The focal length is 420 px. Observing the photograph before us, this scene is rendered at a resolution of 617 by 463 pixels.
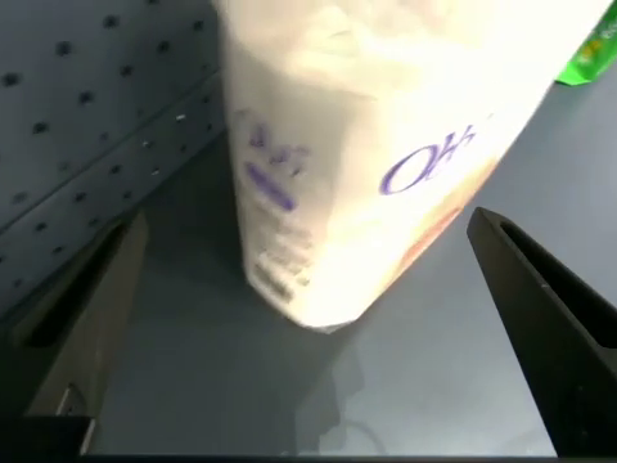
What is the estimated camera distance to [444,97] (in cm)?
11.1

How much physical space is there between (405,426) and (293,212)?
0.435 ft

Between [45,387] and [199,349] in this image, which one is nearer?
[45,387]

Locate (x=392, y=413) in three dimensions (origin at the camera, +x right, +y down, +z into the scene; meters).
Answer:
(0.042, 0.092, 0.214)

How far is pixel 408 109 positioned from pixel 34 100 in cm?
16.0

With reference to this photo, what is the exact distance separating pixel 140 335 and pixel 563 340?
19.3 cm

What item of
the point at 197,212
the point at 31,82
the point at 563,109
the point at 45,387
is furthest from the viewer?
the point at 563,109

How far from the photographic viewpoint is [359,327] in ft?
0.766

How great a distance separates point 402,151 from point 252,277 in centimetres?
12.7

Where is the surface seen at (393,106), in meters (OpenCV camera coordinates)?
(0.020, -0.030, 0.105)

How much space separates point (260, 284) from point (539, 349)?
14.4 centimetres

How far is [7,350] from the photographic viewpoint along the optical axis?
0.074m

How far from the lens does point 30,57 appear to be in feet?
0.541

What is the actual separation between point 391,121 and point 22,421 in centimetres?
9.8

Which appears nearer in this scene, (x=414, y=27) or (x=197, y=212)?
(x=414, y=27)

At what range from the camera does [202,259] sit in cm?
24.7

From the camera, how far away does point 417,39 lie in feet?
0.346

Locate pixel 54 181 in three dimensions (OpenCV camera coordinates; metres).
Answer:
(-0.128, -0.025, 0.204)

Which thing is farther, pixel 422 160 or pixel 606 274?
pixel 606 274

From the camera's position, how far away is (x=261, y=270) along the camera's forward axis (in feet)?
0.670

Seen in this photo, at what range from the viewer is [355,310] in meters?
0.223

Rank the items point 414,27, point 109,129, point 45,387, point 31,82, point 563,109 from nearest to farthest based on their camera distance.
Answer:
point 45,387 < point 414,27 < point 31,82 < point 109,129 < point 563,109

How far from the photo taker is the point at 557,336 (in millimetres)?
92
